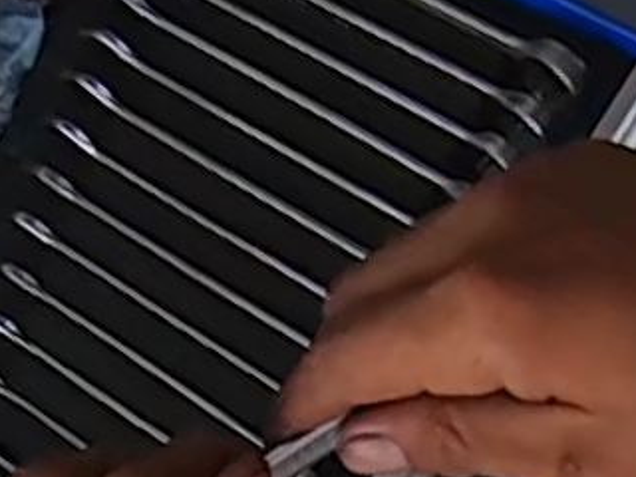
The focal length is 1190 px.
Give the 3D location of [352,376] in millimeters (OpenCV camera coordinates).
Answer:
(8, 32, 280)

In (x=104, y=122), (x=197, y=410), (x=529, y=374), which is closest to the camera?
(x=529, y=374)

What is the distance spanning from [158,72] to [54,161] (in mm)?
76

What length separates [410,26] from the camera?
26.26 inches

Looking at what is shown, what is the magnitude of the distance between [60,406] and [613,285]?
393 mm

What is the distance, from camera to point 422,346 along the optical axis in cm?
26.4

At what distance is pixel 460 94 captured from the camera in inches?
25.30

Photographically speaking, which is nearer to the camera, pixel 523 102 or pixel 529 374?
pixel 529 374

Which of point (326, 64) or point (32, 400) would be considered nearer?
point (32, 400)

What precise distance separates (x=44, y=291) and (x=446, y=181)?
0.699ft

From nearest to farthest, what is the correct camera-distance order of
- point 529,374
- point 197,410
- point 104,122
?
1. point 529,374
2. point 197,410
3. point 104,122

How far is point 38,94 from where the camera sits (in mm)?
660

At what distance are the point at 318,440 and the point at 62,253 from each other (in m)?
0.343

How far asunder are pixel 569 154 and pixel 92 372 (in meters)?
0.359

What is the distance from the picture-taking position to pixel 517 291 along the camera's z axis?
0.817ft

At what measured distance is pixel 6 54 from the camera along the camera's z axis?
66.9 centimetres

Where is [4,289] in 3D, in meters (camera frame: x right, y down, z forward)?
(-0.158, 0.025, 0.611)

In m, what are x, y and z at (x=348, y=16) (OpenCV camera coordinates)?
(0.017, -0.126, 0.671)

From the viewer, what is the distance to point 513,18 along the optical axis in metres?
0.654

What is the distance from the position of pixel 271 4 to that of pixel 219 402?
0.230 metres

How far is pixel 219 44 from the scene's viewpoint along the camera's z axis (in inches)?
26.28

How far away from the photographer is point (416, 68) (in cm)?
65.4

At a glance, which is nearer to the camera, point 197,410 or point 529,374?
point 529,374
